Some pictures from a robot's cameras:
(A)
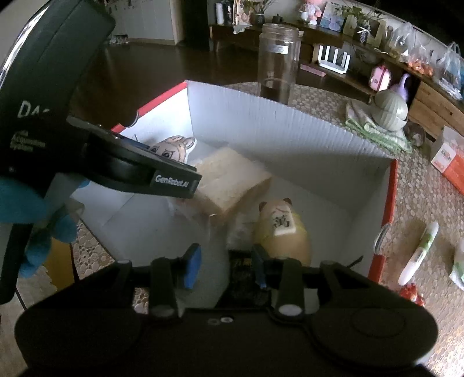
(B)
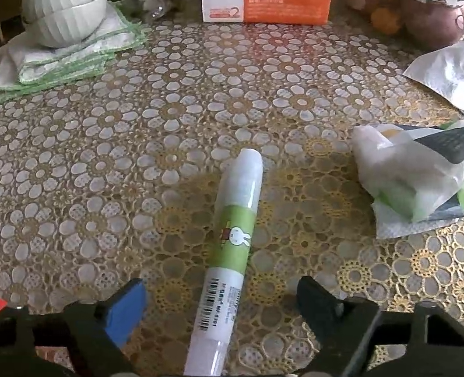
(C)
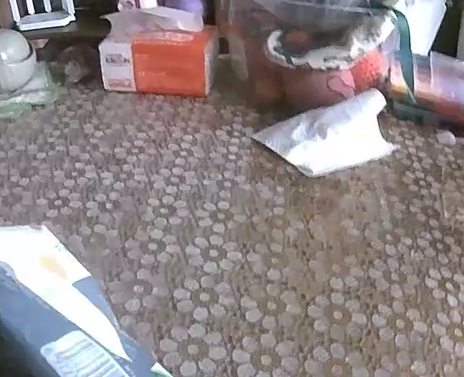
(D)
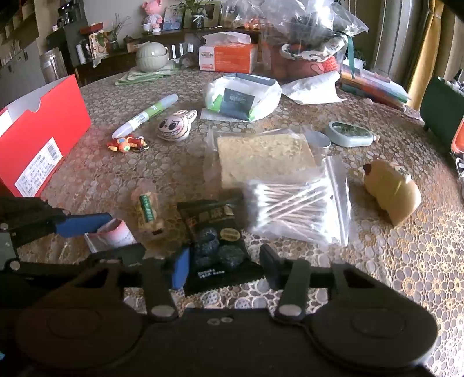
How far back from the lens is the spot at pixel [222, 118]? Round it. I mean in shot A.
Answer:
It's roughly 28 cm from the lens.
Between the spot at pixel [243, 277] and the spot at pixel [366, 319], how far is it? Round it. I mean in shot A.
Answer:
approx 15 cm
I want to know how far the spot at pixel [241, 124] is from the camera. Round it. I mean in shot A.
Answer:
Roughly 27 cm.
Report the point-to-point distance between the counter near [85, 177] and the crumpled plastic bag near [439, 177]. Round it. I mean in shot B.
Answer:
They're about 21 cm apart.
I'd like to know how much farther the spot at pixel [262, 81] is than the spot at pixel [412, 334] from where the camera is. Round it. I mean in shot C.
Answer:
It's 24 cm farther away.
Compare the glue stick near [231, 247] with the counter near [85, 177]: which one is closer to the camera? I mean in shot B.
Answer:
The nearer one is the glue stick.
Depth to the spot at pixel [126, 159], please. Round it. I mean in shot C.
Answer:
48 cm.
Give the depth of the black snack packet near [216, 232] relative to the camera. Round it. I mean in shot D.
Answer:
Estimated at 14 cm.
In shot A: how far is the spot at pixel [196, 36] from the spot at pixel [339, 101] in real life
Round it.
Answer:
Approximately 236 cm.
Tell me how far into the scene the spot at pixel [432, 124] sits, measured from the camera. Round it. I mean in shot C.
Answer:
About 58 cm.
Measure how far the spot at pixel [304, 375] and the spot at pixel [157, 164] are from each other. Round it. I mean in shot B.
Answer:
Straight line: 17 cm.
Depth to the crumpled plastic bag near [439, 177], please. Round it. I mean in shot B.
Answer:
Somewhere near 14 cm.
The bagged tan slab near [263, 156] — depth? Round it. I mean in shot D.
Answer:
That's 21 cm.
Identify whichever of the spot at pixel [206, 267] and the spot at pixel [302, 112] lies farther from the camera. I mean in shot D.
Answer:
The more distant is the spot at pixel [302, 112].
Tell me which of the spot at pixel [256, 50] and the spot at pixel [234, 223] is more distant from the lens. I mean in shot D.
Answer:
The spot at pixel [256, 50].
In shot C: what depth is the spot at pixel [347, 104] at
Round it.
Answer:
I'd say 50 cm.
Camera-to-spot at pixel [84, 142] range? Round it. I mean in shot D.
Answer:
About 29 cm from the camera.
